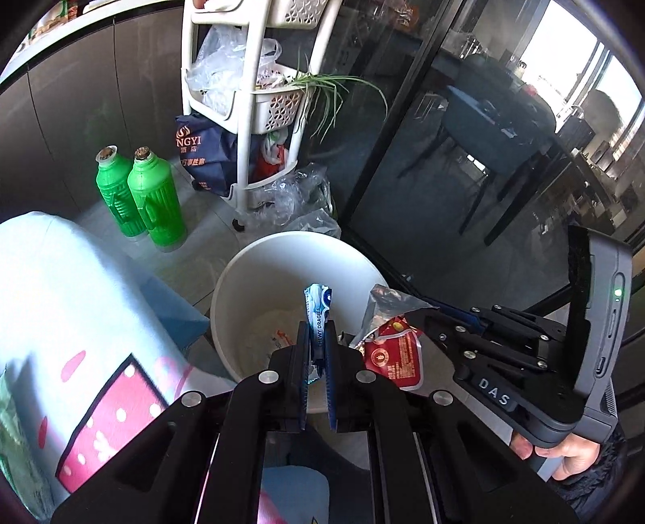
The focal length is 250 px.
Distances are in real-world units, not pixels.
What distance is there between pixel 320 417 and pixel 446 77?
0.86m

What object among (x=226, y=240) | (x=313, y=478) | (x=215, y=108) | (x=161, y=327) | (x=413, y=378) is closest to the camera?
(x=161, y=327)

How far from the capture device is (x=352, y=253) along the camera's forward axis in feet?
0.96

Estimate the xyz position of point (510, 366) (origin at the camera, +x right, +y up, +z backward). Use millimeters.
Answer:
(109, -53, -99)

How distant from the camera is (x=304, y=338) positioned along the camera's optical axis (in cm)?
10.3

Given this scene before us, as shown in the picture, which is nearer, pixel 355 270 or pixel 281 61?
pixel 355 270

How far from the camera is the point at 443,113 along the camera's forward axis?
0.44 metres

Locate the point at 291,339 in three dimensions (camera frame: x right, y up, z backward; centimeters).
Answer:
(-4.6, -12.4, -43.9)

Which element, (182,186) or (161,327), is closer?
(161,327)

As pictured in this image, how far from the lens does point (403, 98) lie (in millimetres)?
423

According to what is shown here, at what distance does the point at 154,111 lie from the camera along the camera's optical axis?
25.05 inches

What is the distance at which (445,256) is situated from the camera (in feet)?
2.30

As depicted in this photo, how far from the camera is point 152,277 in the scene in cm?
19.1

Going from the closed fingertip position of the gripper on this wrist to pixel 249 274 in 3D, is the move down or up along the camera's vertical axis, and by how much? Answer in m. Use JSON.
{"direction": "up", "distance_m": 0.031}

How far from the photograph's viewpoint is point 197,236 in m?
0.79

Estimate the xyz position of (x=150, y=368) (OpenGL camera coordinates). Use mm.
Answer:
(-89, -52, -104)

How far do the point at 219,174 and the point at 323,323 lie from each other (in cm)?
67.1

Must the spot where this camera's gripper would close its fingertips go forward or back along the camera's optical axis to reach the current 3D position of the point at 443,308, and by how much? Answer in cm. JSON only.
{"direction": "forward", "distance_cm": 4.2}

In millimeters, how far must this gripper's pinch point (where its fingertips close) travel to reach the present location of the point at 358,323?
230

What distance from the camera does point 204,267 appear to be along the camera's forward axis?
0.74 m

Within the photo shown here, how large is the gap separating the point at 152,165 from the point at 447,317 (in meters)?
0.67

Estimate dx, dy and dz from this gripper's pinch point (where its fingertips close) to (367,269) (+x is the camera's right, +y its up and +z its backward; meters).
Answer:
(0.062, 0.037, -0.161)

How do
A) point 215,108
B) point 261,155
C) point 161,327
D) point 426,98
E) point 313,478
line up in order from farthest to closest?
point 261,155 > point 215,108 > point 426,98 > point 313,478 > point 161,327

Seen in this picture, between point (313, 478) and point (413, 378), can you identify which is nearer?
point (413, 378)

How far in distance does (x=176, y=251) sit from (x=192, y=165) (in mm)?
296

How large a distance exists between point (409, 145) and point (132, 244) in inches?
36.72

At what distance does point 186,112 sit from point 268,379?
83.4 centimetres
